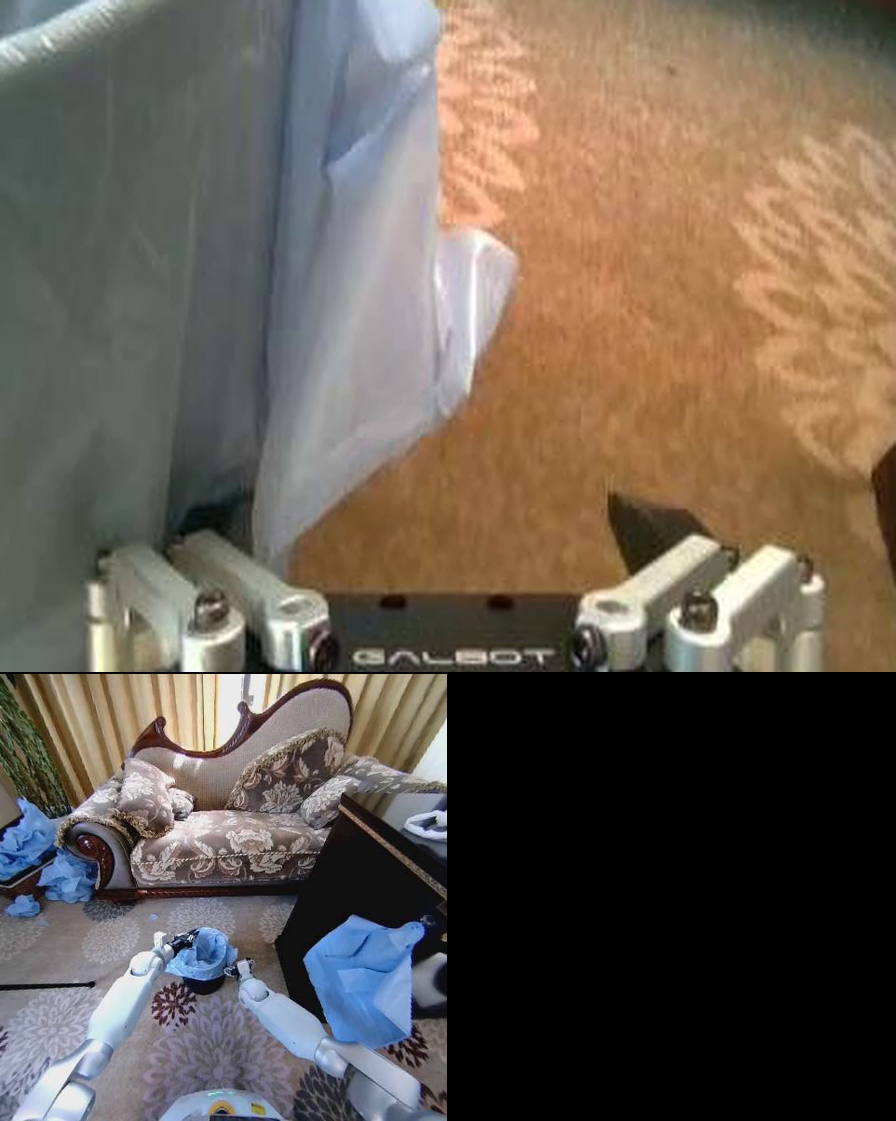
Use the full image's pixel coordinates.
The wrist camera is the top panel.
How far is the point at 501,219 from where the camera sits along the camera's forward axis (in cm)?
50.3

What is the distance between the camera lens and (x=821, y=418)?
0.475 metres

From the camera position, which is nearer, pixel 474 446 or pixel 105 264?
pixel 105 264

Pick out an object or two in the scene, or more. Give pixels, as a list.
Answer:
- draped garbage bag [5,349]

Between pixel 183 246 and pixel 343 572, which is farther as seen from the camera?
pixel 343 572

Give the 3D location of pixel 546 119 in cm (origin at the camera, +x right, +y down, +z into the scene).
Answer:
(7.6, -12.8, 57.3)

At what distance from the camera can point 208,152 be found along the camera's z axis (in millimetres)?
123

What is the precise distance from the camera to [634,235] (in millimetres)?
527

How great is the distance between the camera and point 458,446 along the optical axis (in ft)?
1.329

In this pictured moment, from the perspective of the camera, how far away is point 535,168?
1.773ft

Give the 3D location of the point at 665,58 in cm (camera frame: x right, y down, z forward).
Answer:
(19.3, -18.7, 65.9)

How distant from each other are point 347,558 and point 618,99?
390mm

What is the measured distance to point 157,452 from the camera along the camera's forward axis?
5.55 inches

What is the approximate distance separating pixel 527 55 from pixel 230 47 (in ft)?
1.725

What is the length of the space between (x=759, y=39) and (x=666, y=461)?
429 mm

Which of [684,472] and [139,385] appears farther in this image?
[684,472]

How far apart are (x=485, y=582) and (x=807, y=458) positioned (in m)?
0.217

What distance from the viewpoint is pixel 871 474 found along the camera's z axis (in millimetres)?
460
